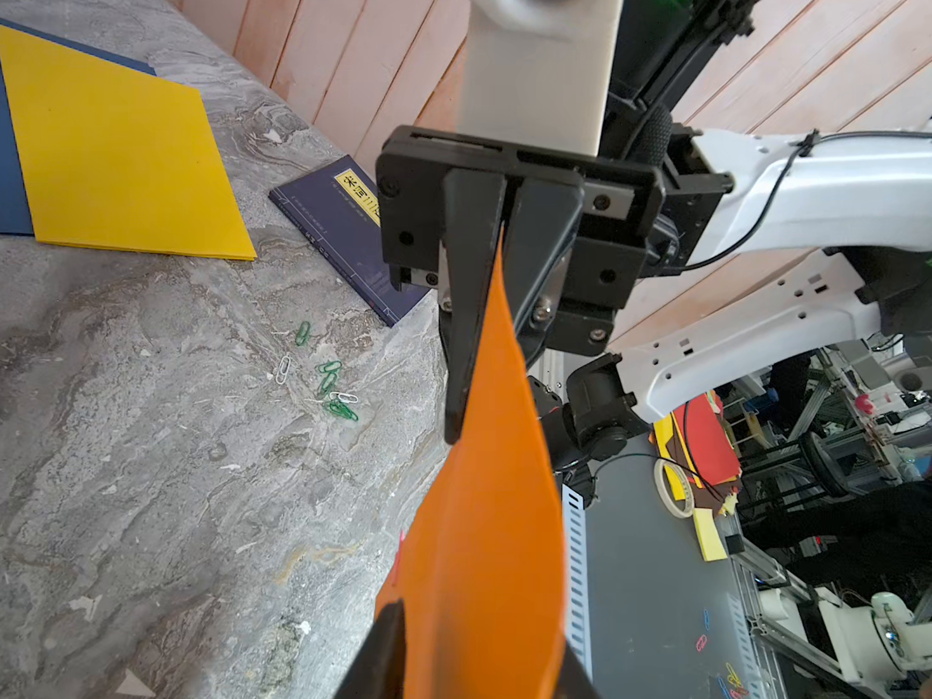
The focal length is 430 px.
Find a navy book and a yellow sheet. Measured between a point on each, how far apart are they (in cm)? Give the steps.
Navy book: at (329, 201), depth: about 48.2 cm
Yellow sheet: at (126, 180), depth: about 35.6 cm
Gap in the image plane: about 13.3 cm
Depth gap = 48.2 - 35.6 = 12.6 cm
Straight-line distance = sqrt(gap in the image plane^2 + depth gap^2) = sqrt(13.3^2 + 12.6^2) = 18.3 cm
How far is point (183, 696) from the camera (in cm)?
23.9
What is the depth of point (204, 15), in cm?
54.6
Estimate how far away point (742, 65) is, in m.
0.501
